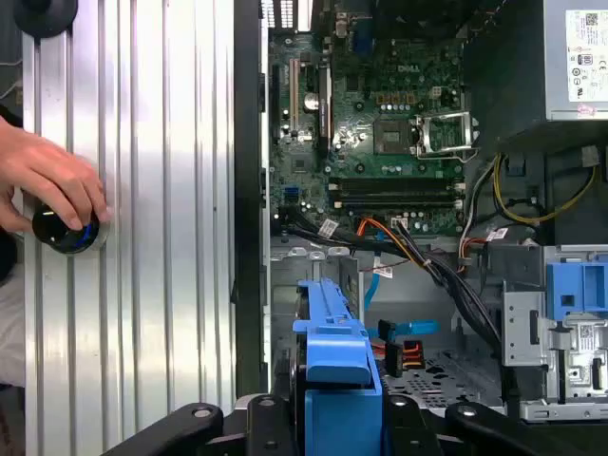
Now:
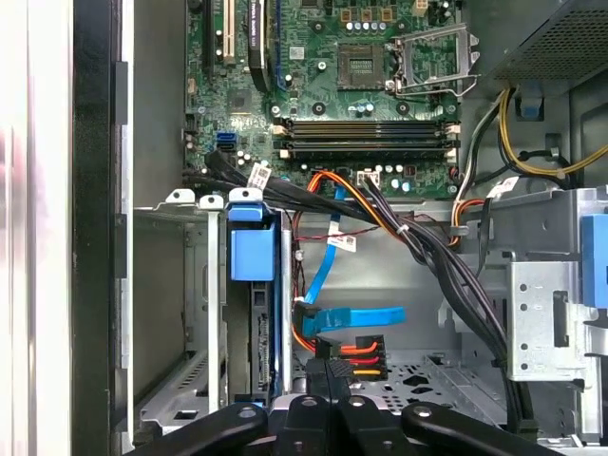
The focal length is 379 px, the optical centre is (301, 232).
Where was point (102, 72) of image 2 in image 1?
[253, 177]
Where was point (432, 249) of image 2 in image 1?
[447, 276]
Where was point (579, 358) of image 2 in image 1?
[545, 351]
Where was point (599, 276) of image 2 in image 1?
[557, 301]
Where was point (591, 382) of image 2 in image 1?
[552, 366]
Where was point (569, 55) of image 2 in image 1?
[541, 142]
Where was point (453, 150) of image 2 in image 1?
[460, 200]
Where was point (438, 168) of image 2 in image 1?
[448, 213]
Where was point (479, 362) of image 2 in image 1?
[480, 356]
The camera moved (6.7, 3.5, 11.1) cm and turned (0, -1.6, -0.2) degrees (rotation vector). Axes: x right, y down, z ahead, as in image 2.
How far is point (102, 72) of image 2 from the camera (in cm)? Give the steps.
Match in image 1: (253, 177)
Lens distortion: small
Corrected for the turn = (253, 177) rotated by (0, 1.6, 0.2) degrees = (264, 177)
Parallax in x = 264 - 102 = 162 px
Pixels from centre = 264 - 301 = -37 px
Depth = (focal length * move right - pixels from centre * move ahead) / parallax = (379 * 6.7 - (-37) * 11.1) / 162 = (2539.3 - (-410.7)) / 162 = 2950 / 162 = 18.2 cm
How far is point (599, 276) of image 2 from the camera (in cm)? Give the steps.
Match in image 1: (557, 301)
Lens distortion: small
Corrected for the turn = (557, 301) rotated by (0, 1.6, 0.2) degrees = (572, 303)
Parallax in x = 572 - 599 = -27 px
Pixels from centre = 572 - 301 = 271 px
Depth = (focal length * move right - pixels from centre * move ahead) / parallax = (379 * 6.7 - 271 * 11.1) / (-27) = (2539.3 - 3008.1) / (-27) = -468.8 / (-27) = 17.4 cm
